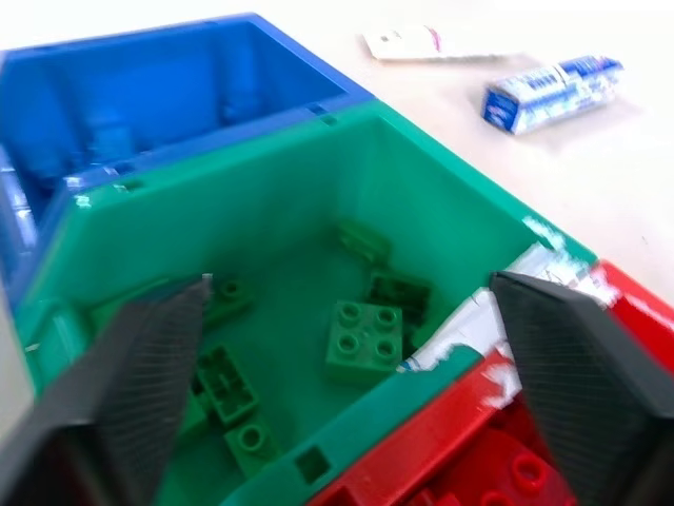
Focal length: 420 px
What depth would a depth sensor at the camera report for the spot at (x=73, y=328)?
0.139 m
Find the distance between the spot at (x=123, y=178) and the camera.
0.148 m
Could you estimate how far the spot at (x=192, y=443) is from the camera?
0.157 m
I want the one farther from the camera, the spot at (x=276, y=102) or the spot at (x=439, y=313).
the spot at (x=276, y=102)
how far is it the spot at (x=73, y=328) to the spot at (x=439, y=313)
0.146 m
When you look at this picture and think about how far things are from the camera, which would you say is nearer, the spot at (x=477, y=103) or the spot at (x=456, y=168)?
the spot at (x=456, y=168)
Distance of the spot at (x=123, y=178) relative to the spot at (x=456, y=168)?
0.130 m
